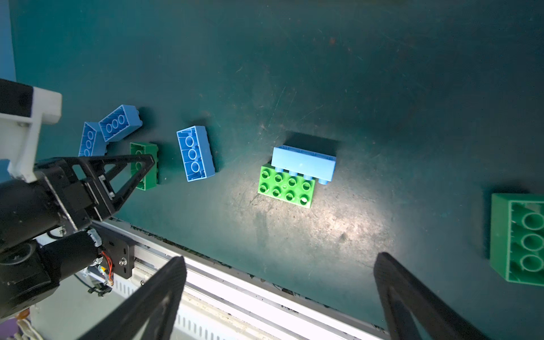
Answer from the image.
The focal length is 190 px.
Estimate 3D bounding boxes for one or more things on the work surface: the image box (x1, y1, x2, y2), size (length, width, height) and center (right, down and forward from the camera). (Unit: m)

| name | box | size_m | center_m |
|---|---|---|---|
| blue toy brick | [177, 126, 215, 182] | [0.065, 0.040, 0.023] | [-0.097, -0.022, 0.254] |

